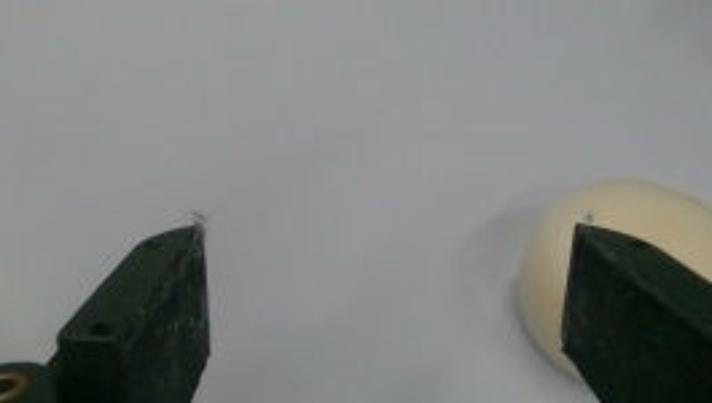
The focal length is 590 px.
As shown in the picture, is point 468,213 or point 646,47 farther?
point 646,47

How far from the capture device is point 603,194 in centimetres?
19.0

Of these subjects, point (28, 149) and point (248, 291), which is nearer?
point (248, 291)

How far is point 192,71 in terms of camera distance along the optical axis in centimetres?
27.2

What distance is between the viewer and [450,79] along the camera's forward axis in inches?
10.78

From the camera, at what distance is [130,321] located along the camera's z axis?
0.071 m

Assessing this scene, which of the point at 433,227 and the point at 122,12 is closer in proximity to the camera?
the point at 433,227

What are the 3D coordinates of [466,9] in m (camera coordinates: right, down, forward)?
(0.056, -0.099, 0.309)

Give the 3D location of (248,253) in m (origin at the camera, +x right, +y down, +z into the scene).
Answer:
(-0.039, 0.019, 0.210)

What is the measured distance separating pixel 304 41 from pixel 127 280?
0.227 metres

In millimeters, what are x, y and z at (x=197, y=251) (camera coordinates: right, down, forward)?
(-26, 8, 95)

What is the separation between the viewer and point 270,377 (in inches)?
7.11

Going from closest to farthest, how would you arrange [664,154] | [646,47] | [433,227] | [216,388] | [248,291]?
[216,388]
[248,291]
[433,227]
[664,154]
[646,47]

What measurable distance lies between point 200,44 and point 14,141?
96mm

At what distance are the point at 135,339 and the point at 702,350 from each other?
69 millimetres

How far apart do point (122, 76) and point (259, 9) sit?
0.261 feet

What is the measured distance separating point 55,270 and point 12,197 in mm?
43

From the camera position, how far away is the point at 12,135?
244mm

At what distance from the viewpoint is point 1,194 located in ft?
0.733

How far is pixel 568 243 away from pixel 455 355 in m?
0.050

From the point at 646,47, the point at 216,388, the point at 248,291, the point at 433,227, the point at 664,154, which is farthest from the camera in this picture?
the point at 646,47

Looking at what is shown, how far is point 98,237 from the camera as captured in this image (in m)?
0.212

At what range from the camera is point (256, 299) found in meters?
0.198
